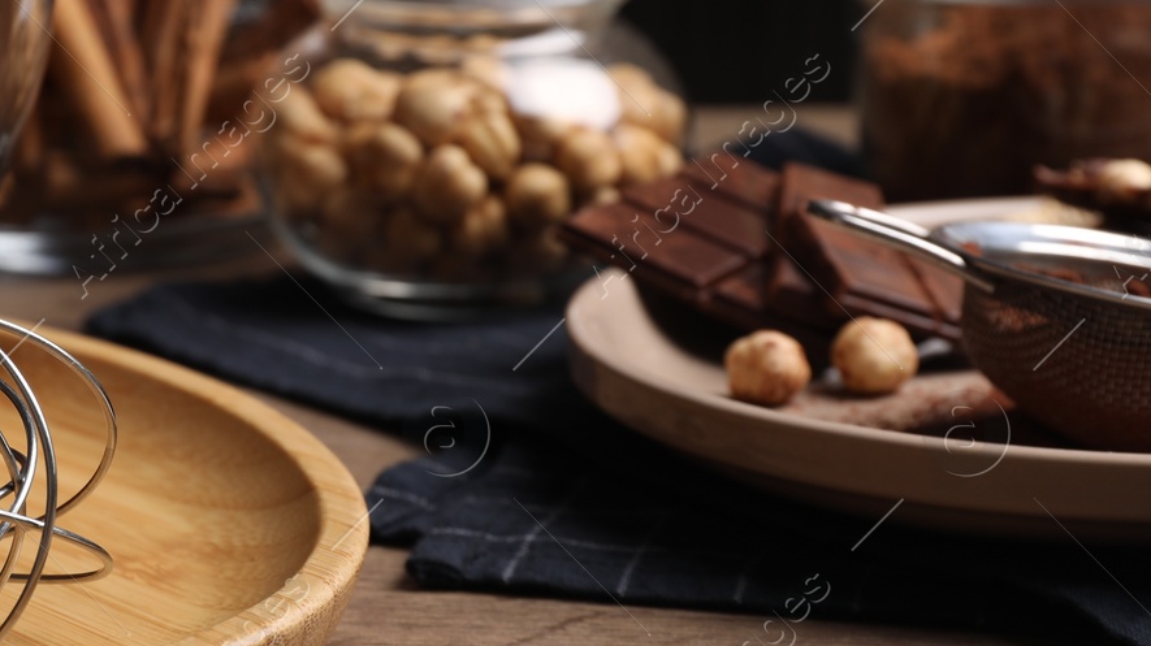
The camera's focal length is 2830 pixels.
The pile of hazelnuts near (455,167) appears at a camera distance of 0.576 m.
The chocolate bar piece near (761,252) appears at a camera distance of 0.535 m.
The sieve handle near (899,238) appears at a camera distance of 0.485 m.
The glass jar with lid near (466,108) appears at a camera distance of 0.585 m.
